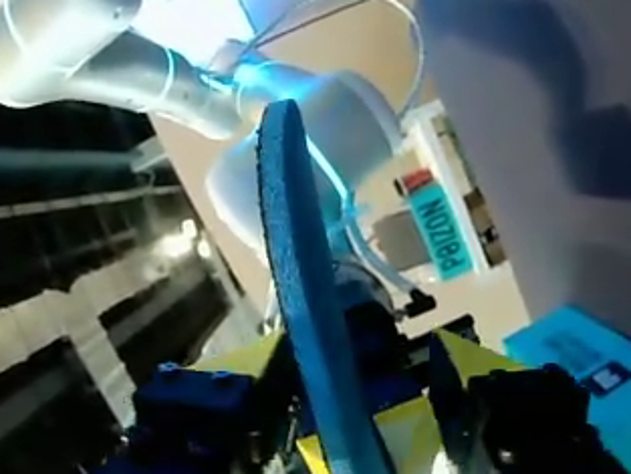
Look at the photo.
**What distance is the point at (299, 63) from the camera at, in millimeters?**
Approx. 2023 millimeters

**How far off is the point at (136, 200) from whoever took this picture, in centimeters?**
Approx. 611.6 centimeters

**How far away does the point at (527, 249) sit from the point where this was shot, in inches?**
Approx. 30.7 inches

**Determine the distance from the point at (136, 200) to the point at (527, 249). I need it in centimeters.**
Approx. 622.9 centimeters

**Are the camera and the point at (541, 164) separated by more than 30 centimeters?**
Yep

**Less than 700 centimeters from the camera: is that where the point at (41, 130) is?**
Yep

